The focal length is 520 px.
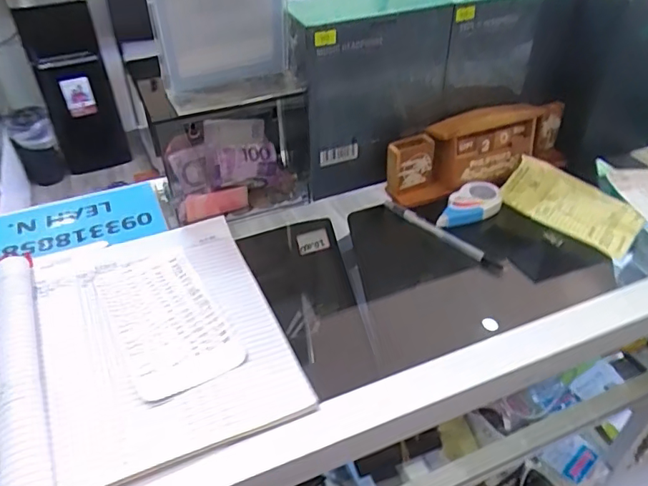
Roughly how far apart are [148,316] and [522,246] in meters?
0.520

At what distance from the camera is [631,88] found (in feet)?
1.943

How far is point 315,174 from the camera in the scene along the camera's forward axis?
1.924ft

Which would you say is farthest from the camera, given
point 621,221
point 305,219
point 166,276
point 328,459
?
point 305,219

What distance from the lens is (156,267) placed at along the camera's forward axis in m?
0.497

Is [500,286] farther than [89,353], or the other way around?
[500,286]

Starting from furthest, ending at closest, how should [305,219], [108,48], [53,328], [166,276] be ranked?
[108,48]
[305,219]
[166,276]
[53,328]

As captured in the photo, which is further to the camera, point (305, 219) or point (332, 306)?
point (332, 306)

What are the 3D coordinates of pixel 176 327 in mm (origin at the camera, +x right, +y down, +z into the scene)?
(-125, 72, 443)

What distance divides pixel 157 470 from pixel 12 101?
2.090 meters

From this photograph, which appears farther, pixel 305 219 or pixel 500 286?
pixel 500 286

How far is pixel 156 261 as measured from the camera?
1.652 ft

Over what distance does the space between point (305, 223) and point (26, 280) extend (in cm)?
30.8

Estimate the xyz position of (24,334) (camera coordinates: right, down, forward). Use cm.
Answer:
(-23.5, 7.2, 41.1)

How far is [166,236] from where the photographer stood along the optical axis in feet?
1.750

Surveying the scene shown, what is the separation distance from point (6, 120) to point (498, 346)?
204.3 cm

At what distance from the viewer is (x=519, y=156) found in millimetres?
605

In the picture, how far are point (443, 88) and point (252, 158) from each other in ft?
0.777

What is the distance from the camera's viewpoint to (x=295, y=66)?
20.75 inches

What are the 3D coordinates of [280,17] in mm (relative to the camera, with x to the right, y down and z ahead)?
(-41, -212, 491)

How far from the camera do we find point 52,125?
2.049 meters

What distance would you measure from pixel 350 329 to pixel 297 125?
281mm

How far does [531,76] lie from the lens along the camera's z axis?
61.5cm
